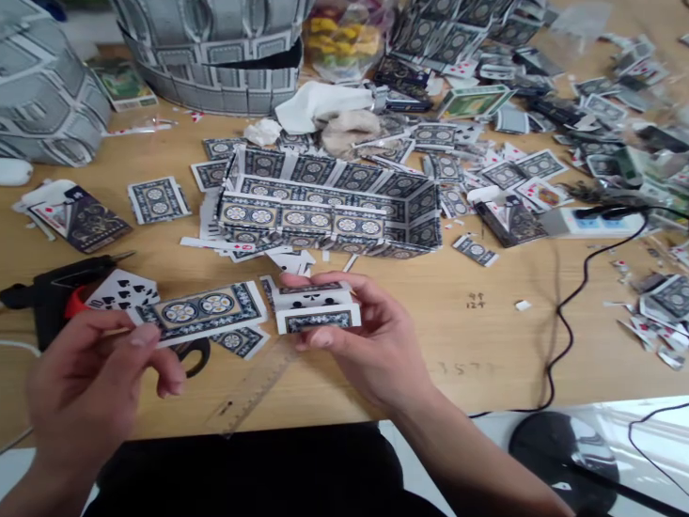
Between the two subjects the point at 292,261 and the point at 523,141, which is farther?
the point at 523,141

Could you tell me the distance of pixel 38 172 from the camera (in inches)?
11.64

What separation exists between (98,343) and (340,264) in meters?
0.25

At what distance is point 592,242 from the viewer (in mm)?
502

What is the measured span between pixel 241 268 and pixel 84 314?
0.556 feet

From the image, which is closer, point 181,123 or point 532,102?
point 181,123

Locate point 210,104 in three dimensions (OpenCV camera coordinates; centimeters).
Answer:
(-18.6, -28.4, 37.3)

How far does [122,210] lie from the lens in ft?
1.01

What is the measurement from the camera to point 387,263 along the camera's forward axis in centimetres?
39.2

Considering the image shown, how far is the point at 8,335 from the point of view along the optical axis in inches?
9.92

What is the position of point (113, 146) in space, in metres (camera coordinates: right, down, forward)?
(-0.300, -0.193, 0.332)

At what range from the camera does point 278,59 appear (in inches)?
17.42

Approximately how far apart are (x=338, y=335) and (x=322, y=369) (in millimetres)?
152

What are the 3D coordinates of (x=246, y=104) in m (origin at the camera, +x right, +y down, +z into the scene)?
(-0.136, -0.283, 0.380)

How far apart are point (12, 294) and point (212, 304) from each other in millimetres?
235

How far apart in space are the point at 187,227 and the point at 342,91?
0.34m

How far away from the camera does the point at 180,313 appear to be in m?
0.19

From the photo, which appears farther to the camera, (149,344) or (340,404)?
(340,404)

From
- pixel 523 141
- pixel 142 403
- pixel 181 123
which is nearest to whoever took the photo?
pixel 142 403

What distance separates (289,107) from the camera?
395 mm

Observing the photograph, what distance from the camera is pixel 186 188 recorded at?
13.39 inches

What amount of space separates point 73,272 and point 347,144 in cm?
39.2

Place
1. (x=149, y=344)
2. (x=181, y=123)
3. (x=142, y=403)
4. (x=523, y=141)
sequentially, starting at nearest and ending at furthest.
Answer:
(x=149, y=344), (x=142, y=403), (x=181, y=123), (x=523, y=141)
